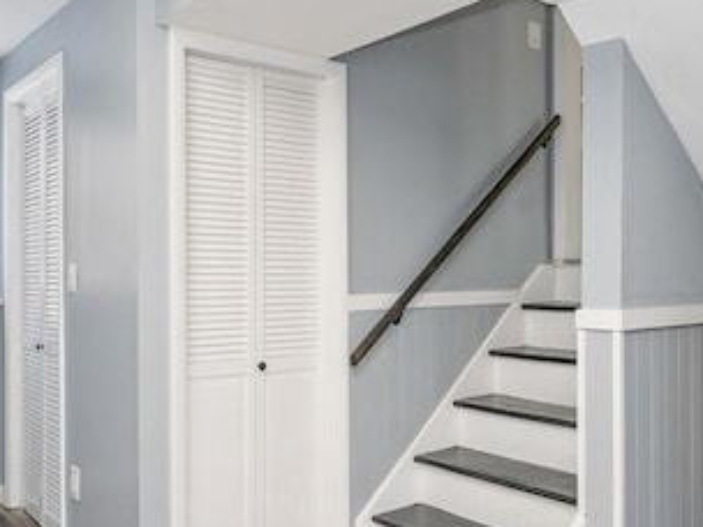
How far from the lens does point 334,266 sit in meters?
3.31

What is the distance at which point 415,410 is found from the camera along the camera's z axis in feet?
11.4

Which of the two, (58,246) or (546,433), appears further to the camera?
(58,246)

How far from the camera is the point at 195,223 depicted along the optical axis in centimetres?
302

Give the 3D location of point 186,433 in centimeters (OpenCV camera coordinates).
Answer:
(-60, 63, 296)

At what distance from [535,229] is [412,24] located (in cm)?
160

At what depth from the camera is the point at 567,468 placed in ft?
9.85

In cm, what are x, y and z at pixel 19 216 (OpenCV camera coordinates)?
(-169, -23, 428)

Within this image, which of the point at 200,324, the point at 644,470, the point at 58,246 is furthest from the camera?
the point at 58,246

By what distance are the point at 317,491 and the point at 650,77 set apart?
6.74 ft

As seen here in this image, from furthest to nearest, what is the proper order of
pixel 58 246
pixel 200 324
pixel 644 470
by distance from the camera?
pixel 58 246, pixel 200 324, pixel 644 470

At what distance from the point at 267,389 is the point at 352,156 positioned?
3.37ft

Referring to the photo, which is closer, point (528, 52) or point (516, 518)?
point (516, 518)

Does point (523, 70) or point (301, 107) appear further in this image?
point (523, 70)

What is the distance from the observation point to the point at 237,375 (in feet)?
10.2

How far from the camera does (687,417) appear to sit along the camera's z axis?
2687 millimetres

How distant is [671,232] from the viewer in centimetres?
264

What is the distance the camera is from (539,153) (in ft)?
13.6

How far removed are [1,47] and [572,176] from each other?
2.96 meters

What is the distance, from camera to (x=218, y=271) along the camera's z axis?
3082 millimetres

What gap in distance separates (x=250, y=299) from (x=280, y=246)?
25 centimetres

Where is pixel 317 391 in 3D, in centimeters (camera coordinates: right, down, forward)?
(-13, 54, 334)

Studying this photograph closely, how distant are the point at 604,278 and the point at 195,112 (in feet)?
5.24
